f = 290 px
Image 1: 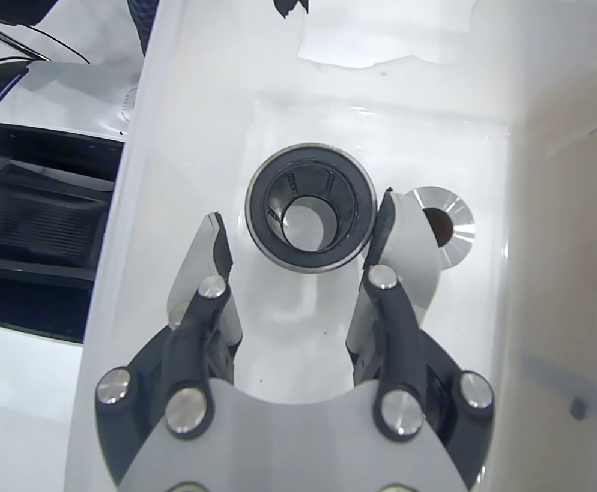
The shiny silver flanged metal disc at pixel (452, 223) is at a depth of 0.124m.
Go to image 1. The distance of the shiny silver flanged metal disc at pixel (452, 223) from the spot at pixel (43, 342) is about 0.568m.
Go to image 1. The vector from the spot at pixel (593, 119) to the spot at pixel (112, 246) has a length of 0.202m.
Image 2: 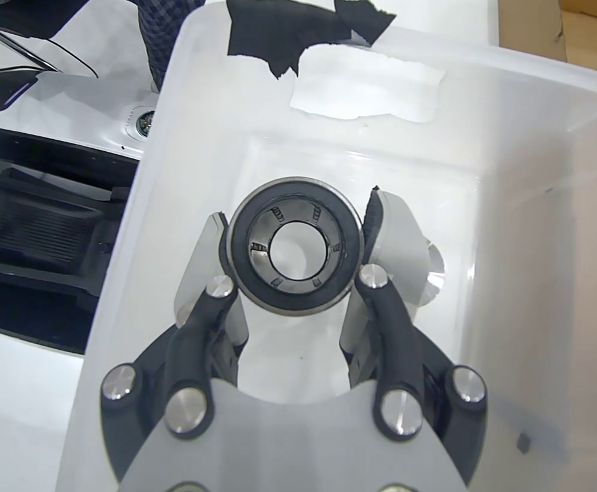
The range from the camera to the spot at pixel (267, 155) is 0.201m.
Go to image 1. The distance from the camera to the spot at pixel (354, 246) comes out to 0.106m.
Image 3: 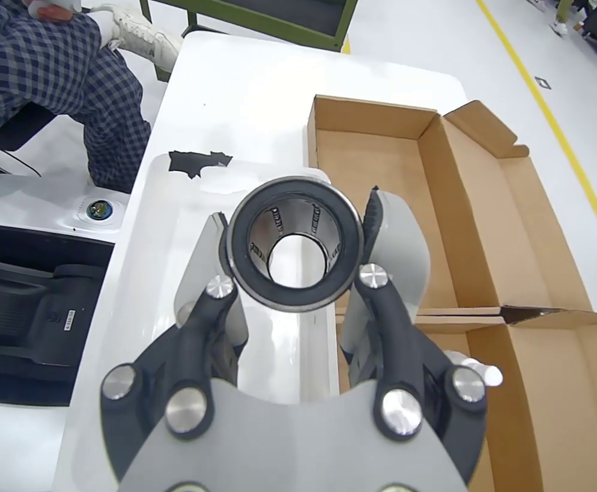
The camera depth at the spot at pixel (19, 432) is 0.472m.
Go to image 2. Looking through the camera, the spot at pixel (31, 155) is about 0.499m away.
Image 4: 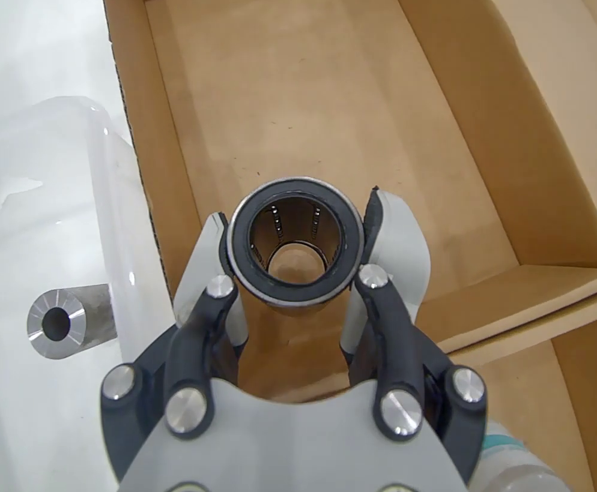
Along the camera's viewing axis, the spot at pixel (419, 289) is 0.096m out.
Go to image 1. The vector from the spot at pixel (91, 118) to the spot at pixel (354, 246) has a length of 0.495m.
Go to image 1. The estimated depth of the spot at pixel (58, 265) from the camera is 0.501m.
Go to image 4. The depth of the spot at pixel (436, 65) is 0.192m.
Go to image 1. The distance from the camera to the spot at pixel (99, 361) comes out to 0.085m.
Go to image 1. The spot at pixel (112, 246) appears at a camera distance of 0.084m.
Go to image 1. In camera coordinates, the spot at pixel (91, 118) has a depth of 0.415m.
